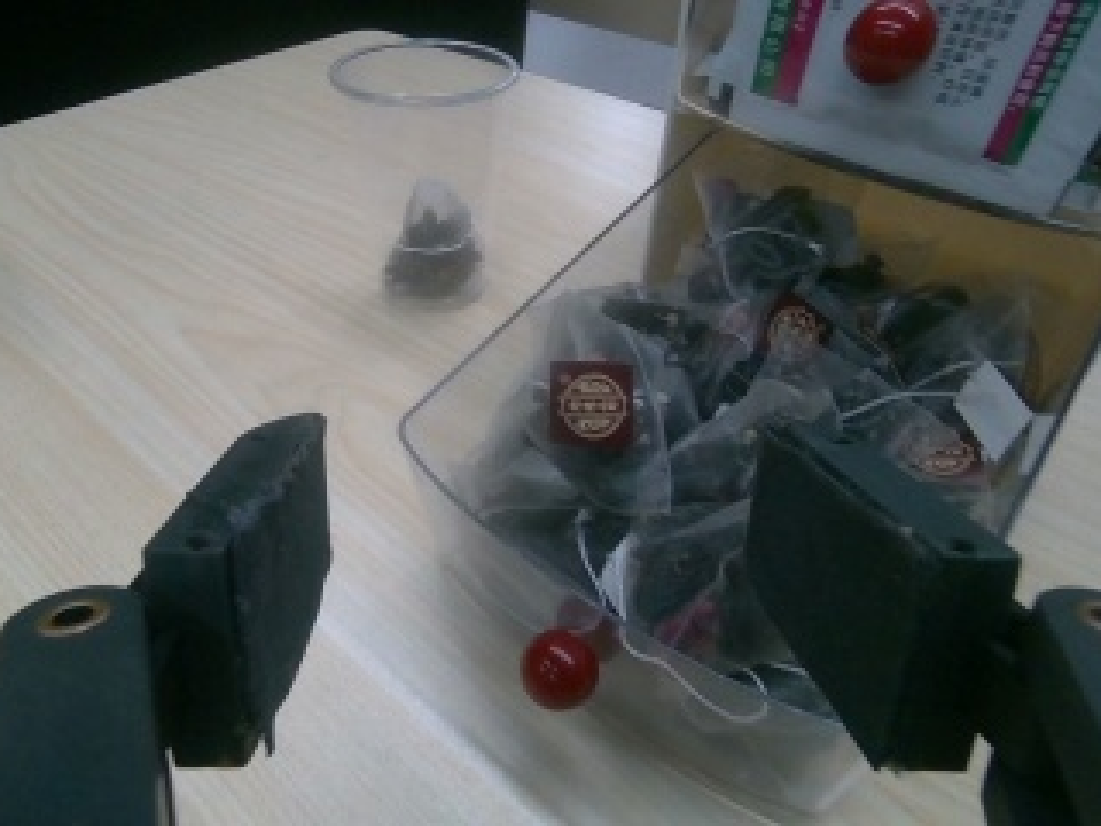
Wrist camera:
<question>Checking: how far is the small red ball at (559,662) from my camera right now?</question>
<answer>Approximately 162 millimetres.</answer>
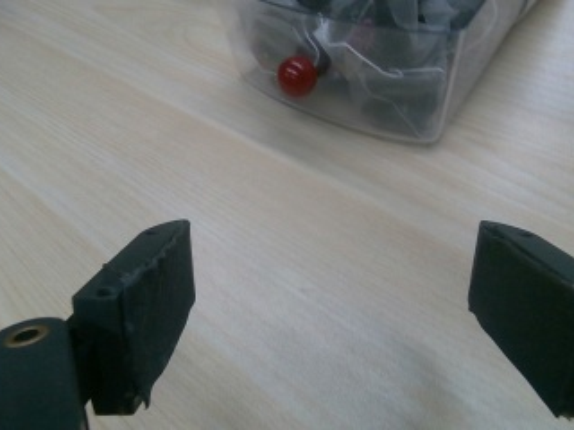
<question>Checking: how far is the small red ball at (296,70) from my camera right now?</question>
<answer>Approximately 163 millimetres.</answer>
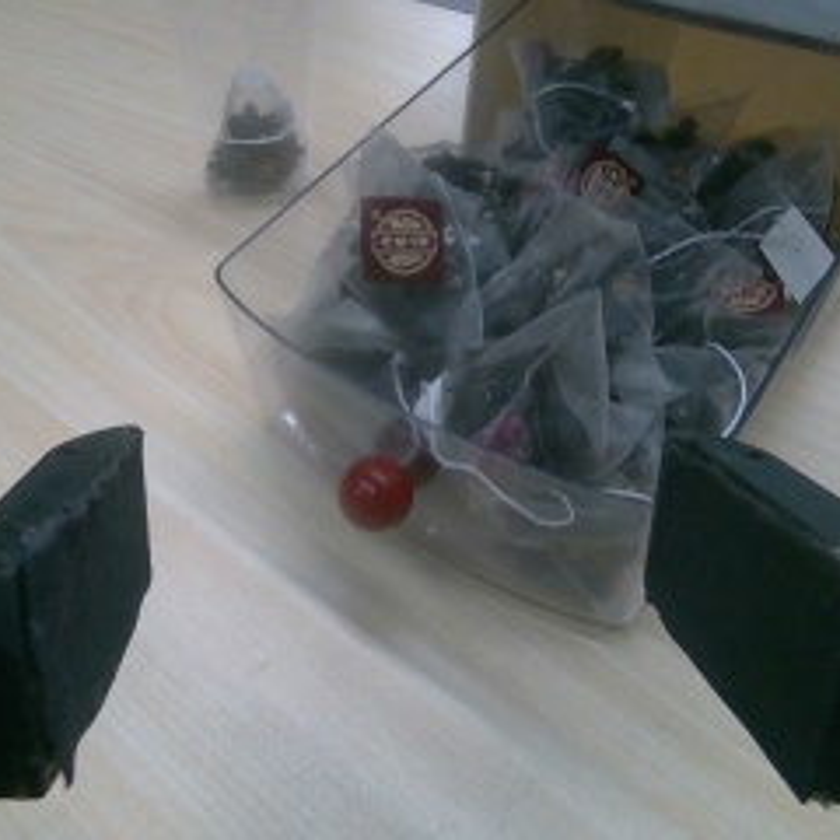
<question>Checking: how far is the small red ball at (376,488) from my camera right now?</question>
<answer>Approximately 171 millimetres.</answer>
